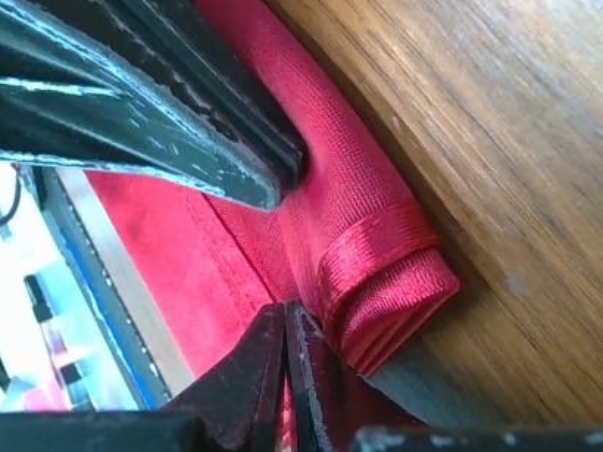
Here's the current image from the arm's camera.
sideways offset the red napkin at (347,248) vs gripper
Probably 1.1 centimetres to the right.
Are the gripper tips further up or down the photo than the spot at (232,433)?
In the photo, the gripper tips appear further up.
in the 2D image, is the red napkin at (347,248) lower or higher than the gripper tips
The red napkin at (347,248) is higher in the 2D image.
